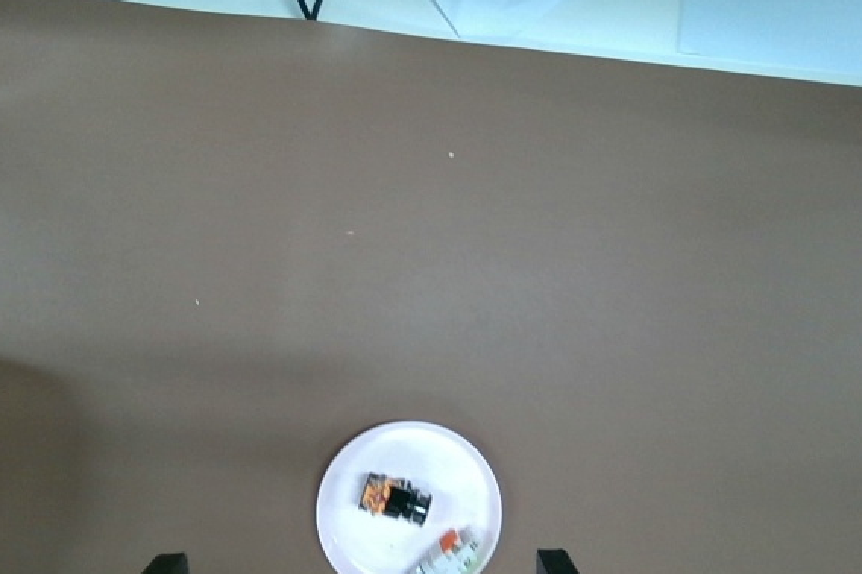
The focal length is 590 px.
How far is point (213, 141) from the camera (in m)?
0.585
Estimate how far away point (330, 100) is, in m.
0.589
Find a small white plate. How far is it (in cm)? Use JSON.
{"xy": [434, 456], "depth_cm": 59.5}
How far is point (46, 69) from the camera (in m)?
0.578
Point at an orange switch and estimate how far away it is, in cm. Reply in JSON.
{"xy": [395, 501], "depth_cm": 56.9}
